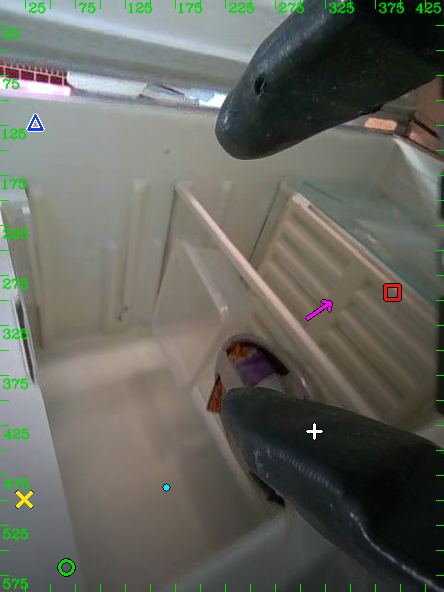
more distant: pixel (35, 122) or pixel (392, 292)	pixel (392, 292)
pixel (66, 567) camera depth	0.16 metres
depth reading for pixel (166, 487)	0.44 metres
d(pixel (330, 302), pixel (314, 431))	0.43 metres
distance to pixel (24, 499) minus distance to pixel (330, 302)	-0.31 metres
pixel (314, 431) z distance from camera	0.07 metres
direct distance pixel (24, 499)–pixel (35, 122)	0.32 metres
